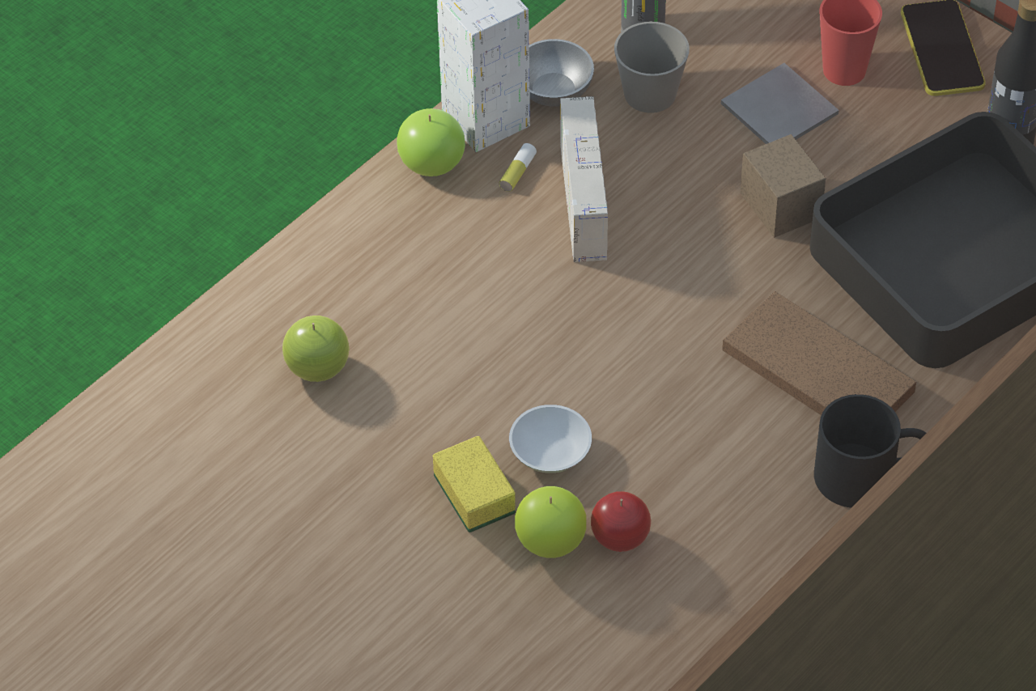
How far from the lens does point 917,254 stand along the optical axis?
338.2 cm

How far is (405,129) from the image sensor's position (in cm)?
343.1

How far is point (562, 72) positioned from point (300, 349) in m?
0.56

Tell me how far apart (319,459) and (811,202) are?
2.129 feet

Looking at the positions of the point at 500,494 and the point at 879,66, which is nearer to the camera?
the point at 500,494

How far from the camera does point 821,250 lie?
335.9cm

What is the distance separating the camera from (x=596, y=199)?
3334 millimetres

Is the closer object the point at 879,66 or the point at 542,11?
the point at 879,66

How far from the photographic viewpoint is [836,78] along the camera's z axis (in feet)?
11.63

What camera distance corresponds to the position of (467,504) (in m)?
3.13

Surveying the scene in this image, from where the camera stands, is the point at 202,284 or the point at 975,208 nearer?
the point at 975,208

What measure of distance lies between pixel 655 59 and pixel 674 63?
28mm

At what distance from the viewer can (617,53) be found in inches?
137.58

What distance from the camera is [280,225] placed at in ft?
15.29

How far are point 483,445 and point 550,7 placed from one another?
190.4cm

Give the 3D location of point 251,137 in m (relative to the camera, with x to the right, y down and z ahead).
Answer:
(-0.433, -0.337, 4.776)

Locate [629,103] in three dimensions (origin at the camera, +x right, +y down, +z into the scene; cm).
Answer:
(13.4, -29.1, 353.3)
